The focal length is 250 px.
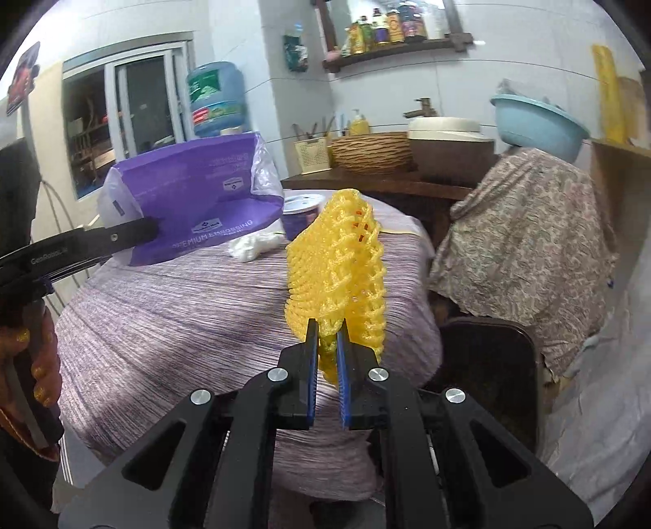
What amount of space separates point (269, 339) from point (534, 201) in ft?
2.132

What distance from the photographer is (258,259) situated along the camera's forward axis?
1.229 ft

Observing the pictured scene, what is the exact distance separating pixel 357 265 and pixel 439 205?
66.1 centimetres

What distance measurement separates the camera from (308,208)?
0.378 m

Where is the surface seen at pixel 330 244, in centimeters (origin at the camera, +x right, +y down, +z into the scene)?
(0.2, -0.9, 11.8)

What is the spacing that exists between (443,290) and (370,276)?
715 millimetres

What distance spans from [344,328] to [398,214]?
37.9 centimetres

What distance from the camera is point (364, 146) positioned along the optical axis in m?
0.750

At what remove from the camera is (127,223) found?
0.125 meters

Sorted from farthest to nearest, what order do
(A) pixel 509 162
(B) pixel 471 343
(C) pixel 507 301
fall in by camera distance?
(C) pixel 507 301 > (A) pixel 509 162 > (B) pixel 471 343

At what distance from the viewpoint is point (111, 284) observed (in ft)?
1.255

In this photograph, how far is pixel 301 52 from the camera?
85.4cm

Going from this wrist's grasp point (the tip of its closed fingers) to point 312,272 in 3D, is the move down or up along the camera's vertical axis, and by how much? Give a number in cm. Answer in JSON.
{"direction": "up", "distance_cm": 3.2}

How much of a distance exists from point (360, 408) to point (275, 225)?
45.6 centimetres

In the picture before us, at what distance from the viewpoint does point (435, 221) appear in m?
0.705

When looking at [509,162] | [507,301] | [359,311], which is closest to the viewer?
[359,311]

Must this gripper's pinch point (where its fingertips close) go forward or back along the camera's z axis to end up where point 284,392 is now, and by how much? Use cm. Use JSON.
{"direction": "back", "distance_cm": 6.0}

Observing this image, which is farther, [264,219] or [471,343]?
[471,343]

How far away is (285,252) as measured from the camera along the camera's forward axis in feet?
1.242

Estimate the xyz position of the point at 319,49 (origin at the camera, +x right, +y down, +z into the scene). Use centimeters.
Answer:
(-3.7, -114.6, 98.3)

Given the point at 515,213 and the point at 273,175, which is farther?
the point at 515,213

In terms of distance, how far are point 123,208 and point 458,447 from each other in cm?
20.4

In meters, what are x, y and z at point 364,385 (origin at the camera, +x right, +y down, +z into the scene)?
(0.012, 0.039, 0.072)

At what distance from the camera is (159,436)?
0.040m

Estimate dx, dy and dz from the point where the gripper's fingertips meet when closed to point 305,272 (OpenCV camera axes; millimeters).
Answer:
(-13, -31, 12)

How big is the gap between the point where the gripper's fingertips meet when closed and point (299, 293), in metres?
0.031

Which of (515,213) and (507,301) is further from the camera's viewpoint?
(507,301)
